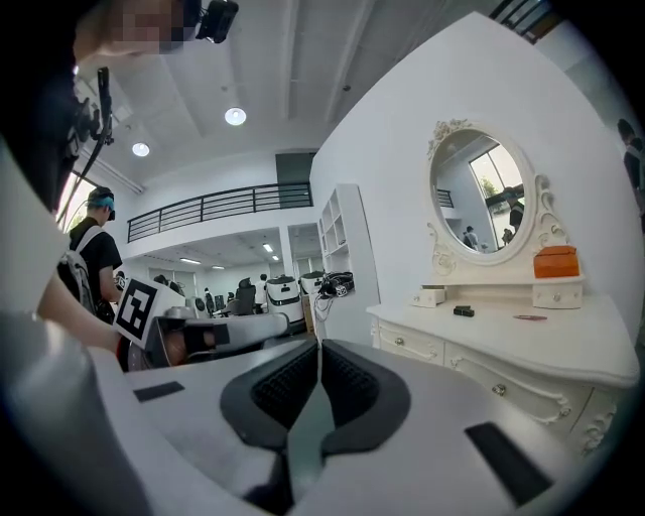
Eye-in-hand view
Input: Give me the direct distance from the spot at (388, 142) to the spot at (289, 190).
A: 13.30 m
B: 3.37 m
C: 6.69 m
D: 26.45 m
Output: B
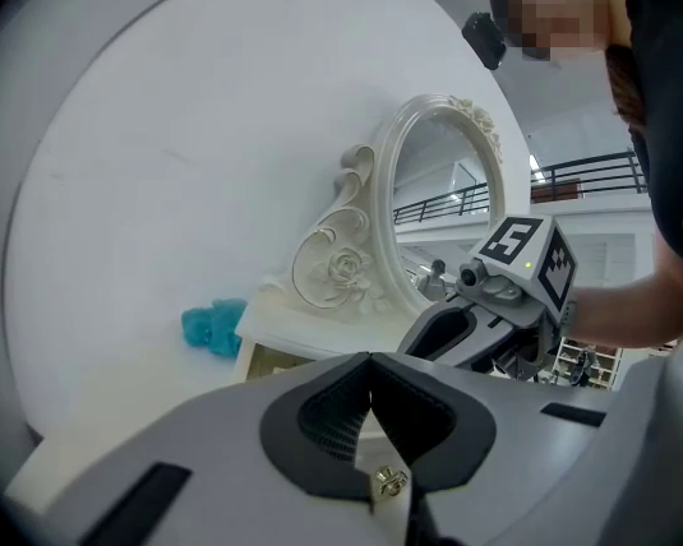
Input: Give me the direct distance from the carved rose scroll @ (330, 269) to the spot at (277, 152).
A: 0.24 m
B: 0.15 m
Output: A
